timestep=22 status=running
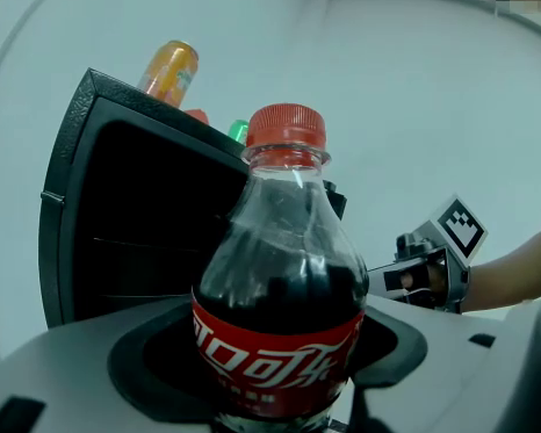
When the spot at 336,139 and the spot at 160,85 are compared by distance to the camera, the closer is the spot at 160,85.
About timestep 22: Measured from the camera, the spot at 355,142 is 24.9 in away.
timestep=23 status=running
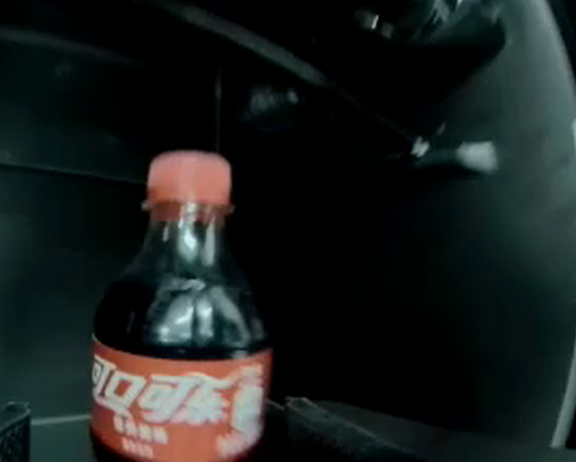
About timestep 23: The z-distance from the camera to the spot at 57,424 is 7.1 in.
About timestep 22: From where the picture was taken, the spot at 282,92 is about 29.5 in away.
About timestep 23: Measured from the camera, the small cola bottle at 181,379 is 2.9 in away.
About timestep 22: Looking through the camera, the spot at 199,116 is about 10.8 in away.
